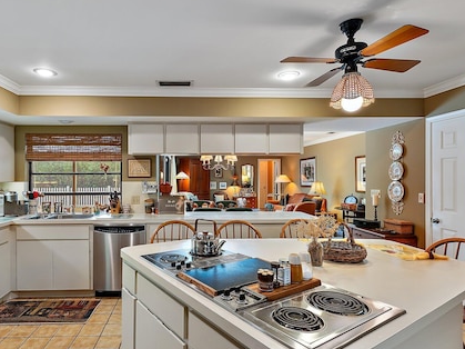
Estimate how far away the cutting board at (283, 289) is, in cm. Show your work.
Endpoints: (247, 292), (321, 284)
True size: about 31.1 cm
Size in the image = sqrt((321 - 247)^2 + (292 - 284)^2) = 74 px
Focal length: about 310 px
Distance from the camera = focal length * true size / size in the image = 310 * 31.1 / 74 = 130.3 cm
